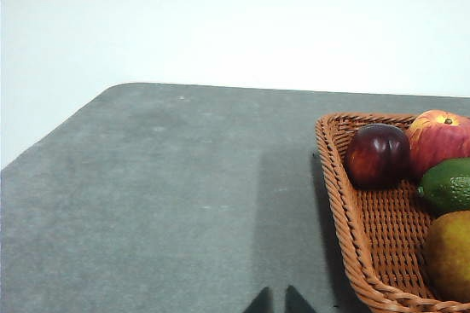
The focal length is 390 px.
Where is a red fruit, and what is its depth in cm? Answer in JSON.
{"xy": [378, 151], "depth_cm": 36.5}
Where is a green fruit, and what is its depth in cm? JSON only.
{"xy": [461, 183], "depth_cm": 32.8}
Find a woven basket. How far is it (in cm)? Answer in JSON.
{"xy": [381, 225], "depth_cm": 34.4}
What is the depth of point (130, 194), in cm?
38.6
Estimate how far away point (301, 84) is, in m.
0.70
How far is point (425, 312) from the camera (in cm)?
19.8
